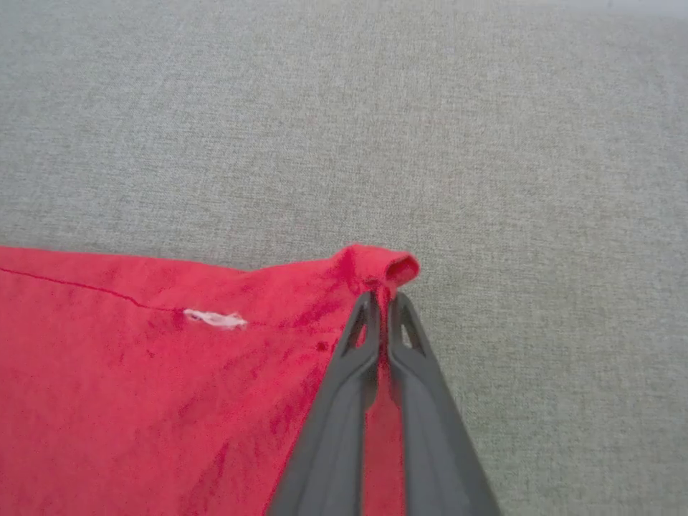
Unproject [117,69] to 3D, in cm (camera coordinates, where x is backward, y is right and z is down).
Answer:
(-21.7, -13.2, -11.1)

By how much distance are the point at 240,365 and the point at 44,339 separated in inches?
3.26

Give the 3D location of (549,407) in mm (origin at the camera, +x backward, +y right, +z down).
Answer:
(-136, 84, 62)

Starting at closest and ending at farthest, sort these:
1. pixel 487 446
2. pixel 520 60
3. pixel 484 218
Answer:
pixel 487 446, pixel 484 218, pixel 520 60

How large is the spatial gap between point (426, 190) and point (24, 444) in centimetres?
19.3

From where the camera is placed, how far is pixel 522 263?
0.156 m

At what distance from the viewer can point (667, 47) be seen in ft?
0.673

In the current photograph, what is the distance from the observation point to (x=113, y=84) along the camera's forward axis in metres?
0.211

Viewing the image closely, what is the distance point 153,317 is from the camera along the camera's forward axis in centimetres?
15.2

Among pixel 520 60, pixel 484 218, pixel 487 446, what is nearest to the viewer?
pixel 487 446

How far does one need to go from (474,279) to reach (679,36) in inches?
9.60

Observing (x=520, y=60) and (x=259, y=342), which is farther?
(x=520, y=60)

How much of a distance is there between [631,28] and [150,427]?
1.164 feet

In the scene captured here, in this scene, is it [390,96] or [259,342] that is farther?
[390,96]

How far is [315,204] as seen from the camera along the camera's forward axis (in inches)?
6.78

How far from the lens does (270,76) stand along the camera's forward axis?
205mm

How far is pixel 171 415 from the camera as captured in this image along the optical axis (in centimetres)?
13.8

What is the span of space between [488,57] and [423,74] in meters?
0.044

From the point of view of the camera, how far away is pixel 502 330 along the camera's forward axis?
0.147 m

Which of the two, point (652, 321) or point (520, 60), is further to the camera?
point (520, 60)

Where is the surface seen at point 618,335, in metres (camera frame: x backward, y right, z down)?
(-0.142, 0.121, 0.035)

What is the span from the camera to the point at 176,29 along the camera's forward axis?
22.9 centimetres

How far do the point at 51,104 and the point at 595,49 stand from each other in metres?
0.327
